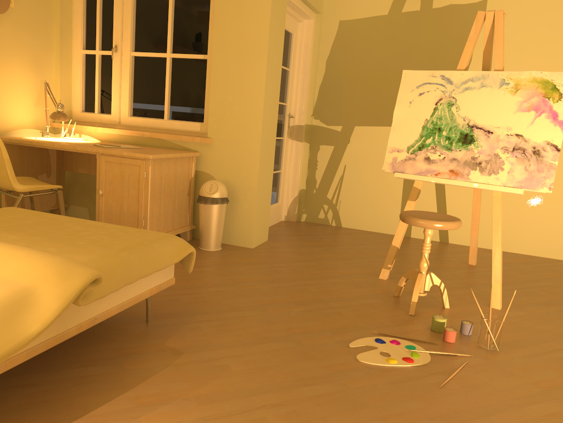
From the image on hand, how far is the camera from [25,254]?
168cm

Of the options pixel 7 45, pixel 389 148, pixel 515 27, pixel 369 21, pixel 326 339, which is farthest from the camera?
pixel 369 21

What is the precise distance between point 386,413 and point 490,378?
0.62 meters

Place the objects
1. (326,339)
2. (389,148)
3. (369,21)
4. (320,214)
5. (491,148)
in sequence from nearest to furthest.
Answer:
(326,339), (491,148), (389,148), (369,21), (320,214)

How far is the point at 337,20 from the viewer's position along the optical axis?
4.81 m

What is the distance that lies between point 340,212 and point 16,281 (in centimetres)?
379

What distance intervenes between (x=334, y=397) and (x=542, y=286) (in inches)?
95.1

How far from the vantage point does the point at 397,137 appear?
3.36 metres

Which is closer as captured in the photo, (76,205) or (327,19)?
(76,205)

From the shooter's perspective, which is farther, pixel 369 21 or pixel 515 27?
pixel 369 21

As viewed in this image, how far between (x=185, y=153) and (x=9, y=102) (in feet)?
5.05

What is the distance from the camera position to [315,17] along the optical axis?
4.84 meters

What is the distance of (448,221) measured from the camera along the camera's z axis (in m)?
2.77

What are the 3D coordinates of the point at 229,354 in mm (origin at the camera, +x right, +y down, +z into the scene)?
(-225, 619, 2115)

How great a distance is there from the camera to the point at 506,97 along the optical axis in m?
3.02

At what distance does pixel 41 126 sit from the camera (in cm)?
426

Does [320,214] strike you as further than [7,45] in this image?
Yes

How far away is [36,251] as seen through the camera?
1.70 m

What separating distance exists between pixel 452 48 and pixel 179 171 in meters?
2.76

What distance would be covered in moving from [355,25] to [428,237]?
2.76m

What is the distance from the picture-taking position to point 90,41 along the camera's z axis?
433 centimetres

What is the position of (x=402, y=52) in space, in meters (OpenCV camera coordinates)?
(1.16, -1.51, 4.65)

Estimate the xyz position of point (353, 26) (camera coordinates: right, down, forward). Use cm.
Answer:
(71, -181, 477)
